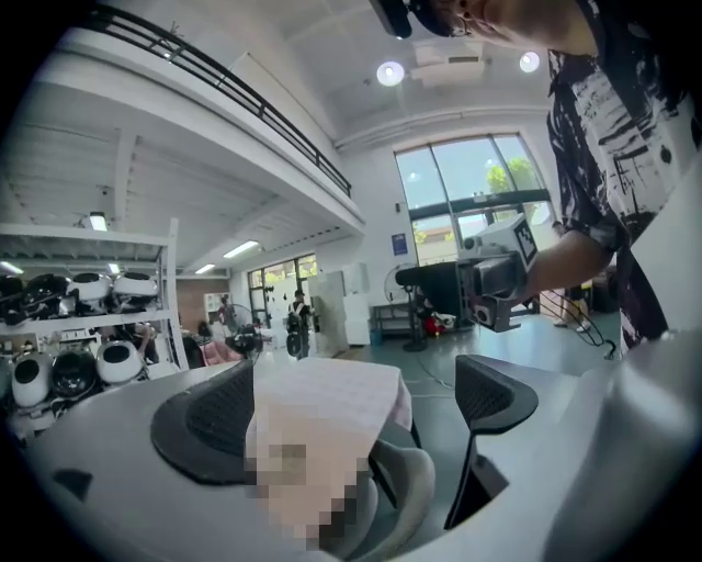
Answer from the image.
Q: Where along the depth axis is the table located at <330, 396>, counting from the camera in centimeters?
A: 61
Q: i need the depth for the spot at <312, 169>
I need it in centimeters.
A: 198
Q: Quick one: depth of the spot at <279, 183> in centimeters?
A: 162
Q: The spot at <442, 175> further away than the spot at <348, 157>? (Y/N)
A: N
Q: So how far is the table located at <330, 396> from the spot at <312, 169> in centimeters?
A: 246
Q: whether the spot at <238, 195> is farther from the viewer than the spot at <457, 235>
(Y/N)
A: N
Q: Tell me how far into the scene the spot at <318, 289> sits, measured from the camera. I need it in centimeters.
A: 393
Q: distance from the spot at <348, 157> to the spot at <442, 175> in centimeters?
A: 258
